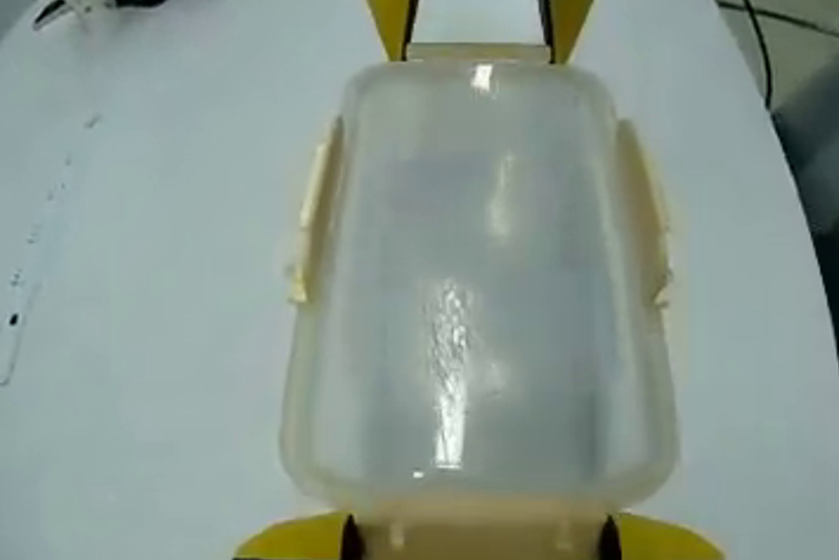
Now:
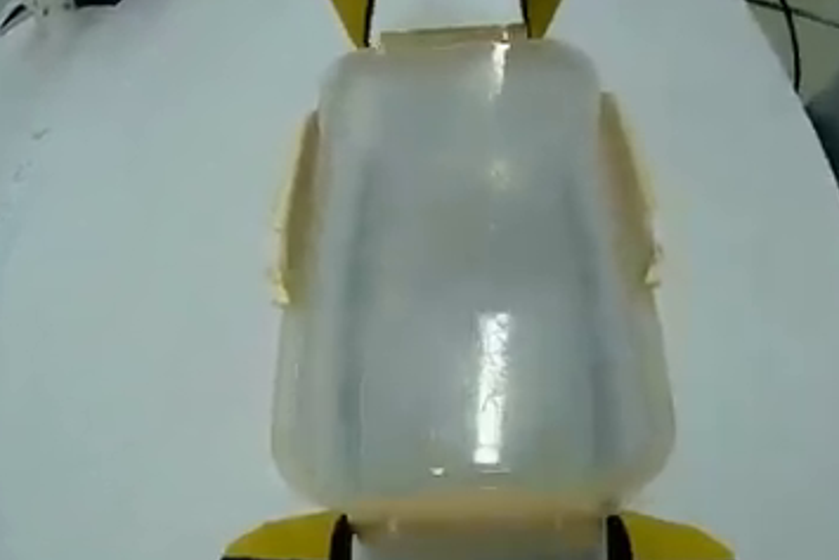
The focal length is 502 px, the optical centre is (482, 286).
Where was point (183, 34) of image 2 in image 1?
[226, 39]
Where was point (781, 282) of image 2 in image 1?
[737, 264]
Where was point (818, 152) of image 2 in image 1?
[781, 158]
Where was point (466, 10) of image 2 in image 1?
[487, 28]
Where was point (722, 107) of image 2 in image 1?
[696, 119]
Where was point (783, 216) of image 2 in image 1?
[743, 210]
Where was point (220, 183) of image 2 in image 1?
[271, 172]
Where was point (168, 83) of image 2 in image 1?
[216, 84]
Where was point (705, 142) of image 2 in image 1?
[679, 149]
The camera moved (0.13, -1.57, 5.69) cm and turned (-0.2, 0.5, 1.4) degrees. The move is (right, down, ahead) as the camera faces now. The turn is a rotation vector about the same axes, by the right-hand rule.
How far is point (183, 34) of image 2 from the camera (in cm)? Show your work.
Same point in image 1: (226, 39)
Lens distortion: too large to triangulate
Estimated depth ≈ 33.3 cm
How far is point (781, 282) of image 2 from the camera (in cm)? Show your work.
Same point in image 1: (737, 264)
Lens distortion: too large to triangulate
Estimated depth ≈ 21.8 cm
